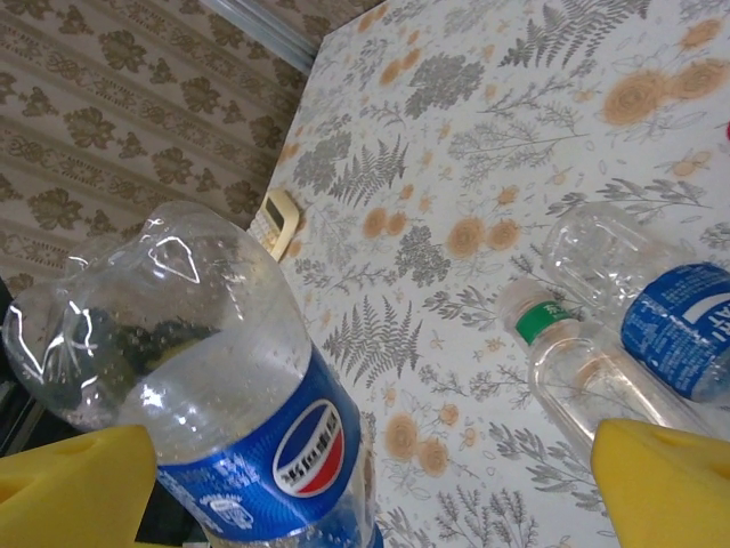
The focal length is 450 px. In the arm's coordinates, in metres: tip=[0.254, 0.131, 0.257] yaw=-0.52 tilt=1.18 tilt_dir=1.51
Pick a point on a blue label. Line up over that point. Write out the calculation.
Blue label: at (679, 308)
Spot straight below the gripper: (705, 495)
Offset right in the image ≈ 0.033 m, ignoring height (the point only appears left of the landing spot because of the viewpoint)
Offset up in the image ≈ 0.078 m
Image right, in the arm's axes = (cos(yaw), sin(yaw)) = (cos(-0.52), sin(-0.52)) = (0.868, -0.497)
Image up, in the arm's axes = (-sin(yaw), cos(yaw)) = (0.497, 0.868)
Move = offset right * image right + offset up * image up = 0.033 * (0.868, -0.497) + 0.078 * (0.497, 0.868) = (0.067, 0.051) m
Target = tip + move = (0.254, 0.131) + (0.067, 0.051) = (0.321, 0.182) m
Length of the move = sqrt(0.067^2 + 0.051^2) = 0.084 m
Lined up before moving (within 0.02 m)? 0.084 >= 0.02, so no
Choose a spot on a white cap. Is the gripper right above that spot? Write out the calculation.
White cap: at (521, 298)
Spot straight below the gripper: (705, 495)
Offset right in the image ≈ -0.056 m
Offset up in the image ≈ 0.126 m
Image right, in the arm's axes = (cos(yaw), sin(yaw)) = (cos(-0.52), sin(-0.52)) = (0.868, -0.497)
Image up, in the arm's axes = (-sin(yaw), cos(yaw)) = (0.497, 0.868)
Move = offset right * image right + offset up * image up = -0.056 * (0.868, -0.497) + 0.126 * (0.497, 0.868) = (0.014, 0.137) m
Target = tip + move = (0.254, 0.131) + (0.014, 0.137) = (0.268, 0.268) m
Length of the move = sqrt(0.014^2 + 0.137^2) = 0.138 m
Lined up (within 0.02 m)? 0.138 >= 0.02, so no
